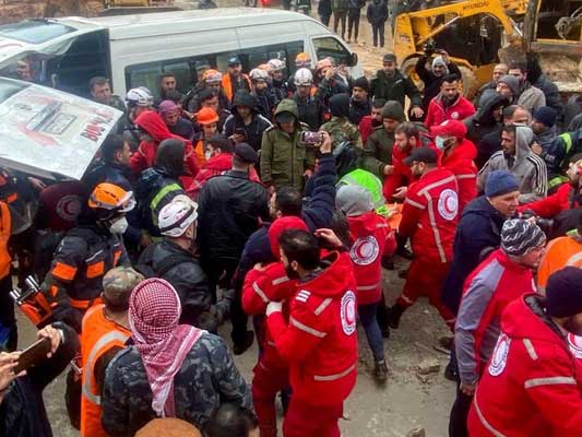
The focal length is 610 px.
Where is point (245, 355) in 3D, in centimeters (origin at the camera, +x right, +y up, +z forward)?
(-40, -118, 529)

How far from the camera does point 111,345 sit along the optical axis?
9.72 feet

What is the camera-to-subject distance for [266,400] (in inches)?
159

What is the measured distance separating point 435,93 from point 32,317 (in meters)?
7.12

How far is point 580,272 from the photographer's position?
8.72 ft

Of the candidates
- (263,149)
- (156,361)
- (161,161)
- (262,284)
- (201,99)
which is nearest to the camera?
(156,361)

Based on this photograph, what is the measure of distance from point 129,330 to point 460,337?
6.30 ft

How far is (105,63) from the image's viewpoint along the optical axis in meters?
8.06

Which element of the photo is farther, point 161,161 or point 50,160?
point 161,161

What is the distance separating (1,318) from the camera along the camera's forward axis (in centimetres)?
464

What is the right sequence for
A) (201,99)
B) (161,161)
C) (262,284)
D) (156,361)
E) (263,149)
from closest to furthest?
(156,361) < (262,284) < (161,161) < (263,149) < (201,99)

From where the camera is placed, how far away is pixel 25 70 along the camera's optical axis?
7.41m

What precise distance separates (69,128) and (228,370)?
258 centimetres

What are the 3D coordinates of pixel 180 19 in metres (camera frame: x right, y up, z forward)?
(-1.60, 2.90, 8.88)

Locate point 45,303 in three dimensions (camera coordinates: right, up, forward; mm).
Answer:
(-1523, -525, 3757)

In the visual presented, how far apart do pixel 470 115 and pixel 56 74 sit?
5.41 m

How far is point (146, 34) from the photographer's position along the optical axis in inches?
321

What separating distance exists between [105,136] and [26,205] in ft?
3.25

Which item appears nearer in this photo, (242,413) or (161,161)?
(242,413)

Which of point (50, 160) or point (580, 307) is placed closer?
point (580, 307)

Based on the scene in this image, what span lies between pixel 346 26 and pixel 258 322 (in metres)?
19.5

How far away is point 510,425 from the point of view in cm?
287

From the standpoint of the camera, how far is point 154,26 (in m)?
8.25
